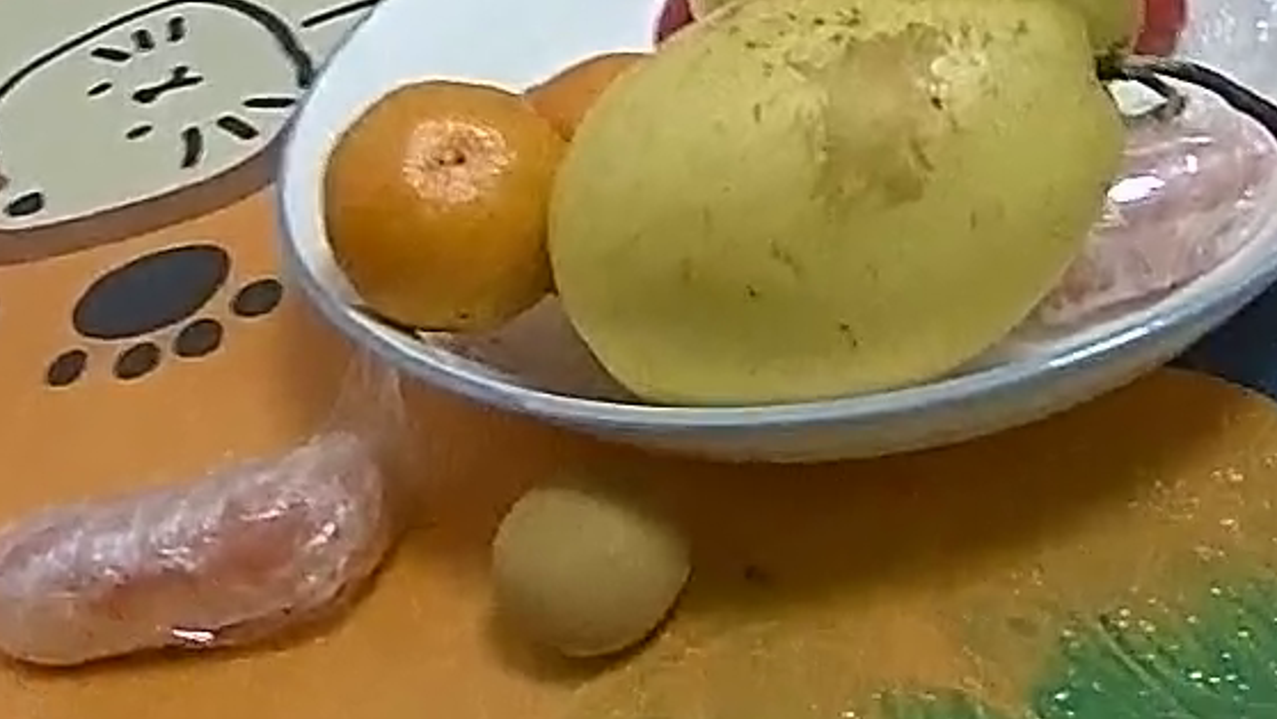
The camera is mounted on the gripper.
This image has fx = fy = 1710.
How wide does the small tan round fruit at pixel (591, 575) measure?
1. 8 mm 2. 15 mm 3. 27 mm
3. 27 mm

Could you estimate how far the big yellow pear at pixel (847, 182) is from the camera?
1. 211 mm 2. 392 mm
1. 211 mm

